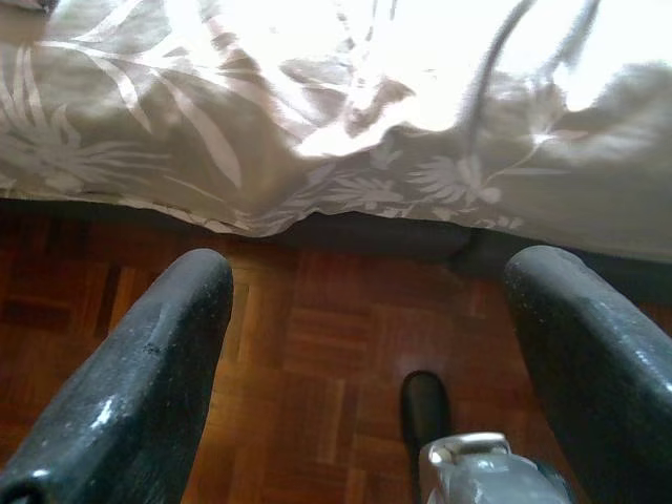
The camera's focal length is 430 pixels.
Work out how far the spot at (651, 403) is from the camera's viewpoint.
2.3 inches.
Which has the larger distance to the camera, the spot at (314, 153) or the spot at (655, 331)?
The spot at (314, 153).
How far away does the spot at (160, 439) sit from the point where this was shot?
2.5 inches.
Say which is more distant from the camera: the spot at (512, 45) or the spot at (406, 294).
The spot at (406, 294).
